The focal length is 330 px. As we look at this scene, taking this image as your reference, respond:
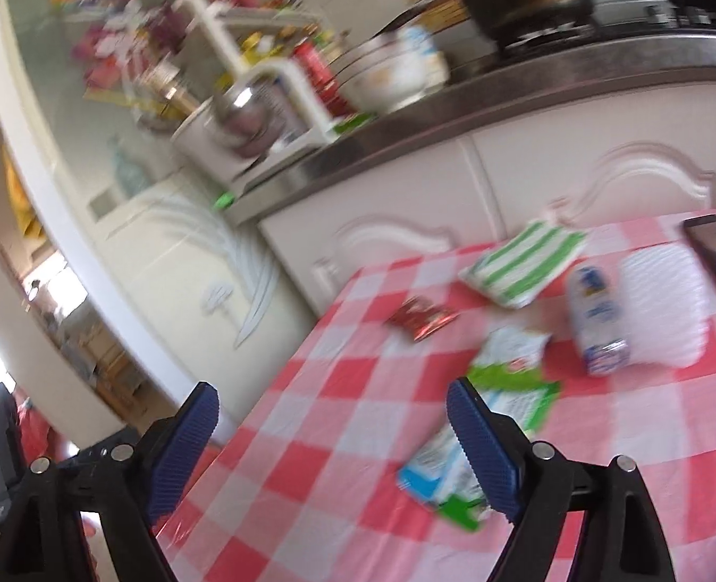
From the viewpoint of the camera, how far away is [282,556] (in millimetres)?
184

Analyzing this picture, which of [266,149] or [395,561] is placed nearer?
[395,561]

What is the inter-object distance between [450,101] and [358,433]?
1.152 ft

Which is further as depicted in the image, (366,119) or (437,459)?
(366,119)

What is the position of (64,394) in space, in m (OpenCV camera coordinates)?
(-2.016, 0.714, 1.473)

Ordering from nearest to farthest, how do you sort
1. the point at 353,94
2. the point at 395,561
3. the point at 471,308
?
1. the point at 395,561
2. the point at 471,308
3. the point at 353,94

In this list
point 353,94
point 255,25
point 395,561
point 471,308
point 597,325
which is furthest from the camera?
point 255,25

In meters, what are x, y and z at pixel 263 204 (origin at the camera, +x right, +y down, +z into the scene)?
(-0.161, -0.150, 0.529)

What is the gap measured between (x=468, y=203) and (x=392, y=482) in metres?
0.340

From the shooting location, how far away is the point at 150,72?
33.7 centimetres

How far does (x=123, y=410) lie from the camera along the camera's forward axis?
1.893 m

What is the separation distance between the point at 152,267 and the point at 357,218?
0.374 meters

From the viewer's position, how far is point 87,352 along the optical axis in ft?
5.400

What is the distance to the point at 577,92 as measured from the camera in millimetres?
241

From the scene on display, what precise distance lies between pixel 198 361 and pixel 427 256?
446mm

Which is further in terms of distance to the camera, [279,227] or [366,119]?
[279,227]

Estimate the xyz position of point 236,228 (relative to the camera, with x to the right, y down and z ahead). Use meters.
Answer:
(-0.253, -0.132, 0.639)

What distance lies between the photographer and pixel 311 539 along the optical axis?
191 millimetres

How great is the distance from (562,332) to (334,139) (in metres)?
0.364

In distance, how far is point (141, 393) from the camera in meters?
2.125

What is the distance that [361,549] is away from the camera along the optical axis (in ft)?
0.558

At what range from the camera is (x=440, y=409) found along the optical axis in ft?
0.807

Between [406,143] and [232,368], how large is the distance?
1.696 feet
